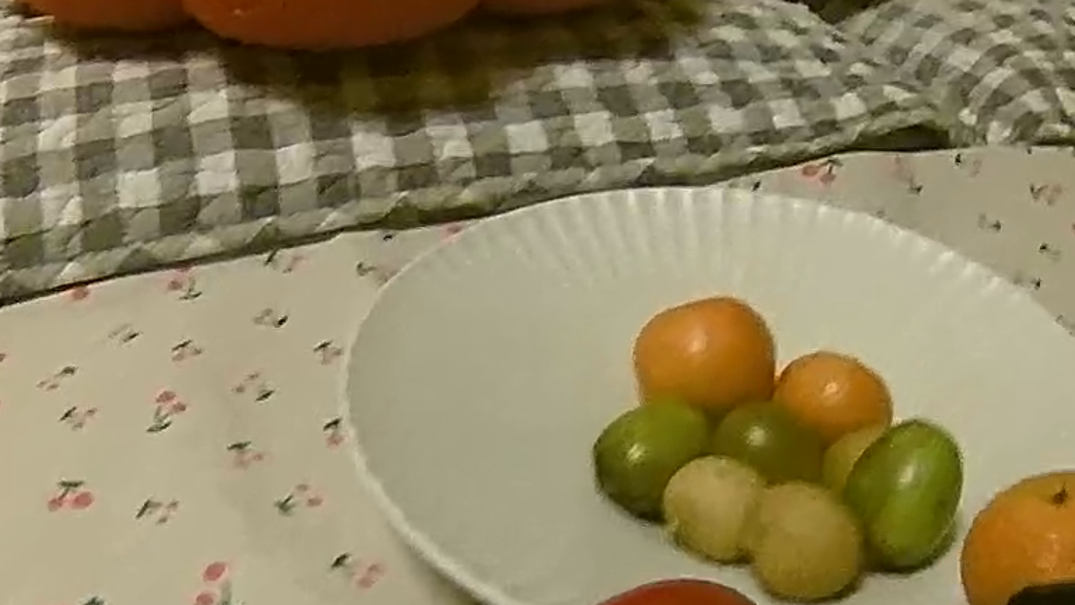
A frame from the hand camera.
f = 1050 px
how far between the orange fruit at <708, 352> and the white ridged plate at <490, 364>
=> approximately 2.4 inches
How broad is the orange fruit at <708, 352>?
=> approximately 1.5 inches
